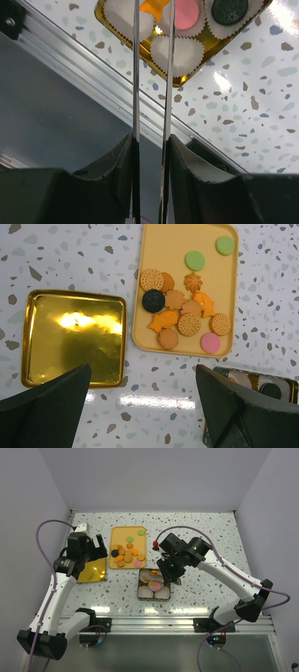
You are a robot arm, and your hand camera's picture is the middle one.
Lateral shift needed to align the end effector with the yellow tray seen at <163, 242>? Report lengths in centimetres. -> 3.5 centimetres to the right
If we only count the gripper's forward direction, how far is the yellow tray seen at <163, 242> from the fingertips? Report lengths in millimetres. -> 331 millimetres
